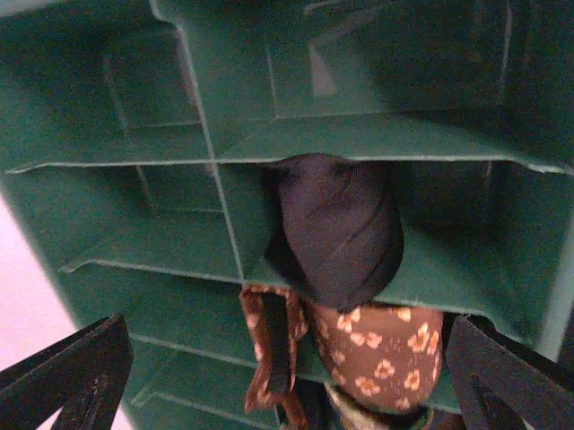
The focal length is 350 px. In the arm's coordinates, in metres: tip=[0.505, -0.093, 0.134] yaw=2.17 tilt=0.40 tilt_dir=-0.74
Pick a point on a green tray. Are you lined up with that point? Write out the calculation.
Green tray: pixel (179, 107)
Going straight down, the gripper lands at: (339, 245)
Error right in the picture: about -0.115 m
Error up in the picture: about 0.028 m
Picture right, in the arm's axes = (cos(yaw), sin(yaw)) = (cos(2.17), sin(2.17)) = (-0.564, 0.826)
Picture up, in the arm's axes = (-sin(yaw), cos(yaw)) = (-0.826, -0.564)
Move = error right * picture right + error up * picture up = -0.115 * (-0.564, 0.826) + 0.028 * (-0.826, -0.564) = (0.042, -0.111) m
Goal = tip + move = (0.505, -0.093) + (0.042, -0.111) = (0.547, -0.204) m
Distance to move = sqrt(0.042^2 + (-0.111)^2) = 0.119 m
Lined up (within 0.02 m)? 0.119 >= 0.02, so no
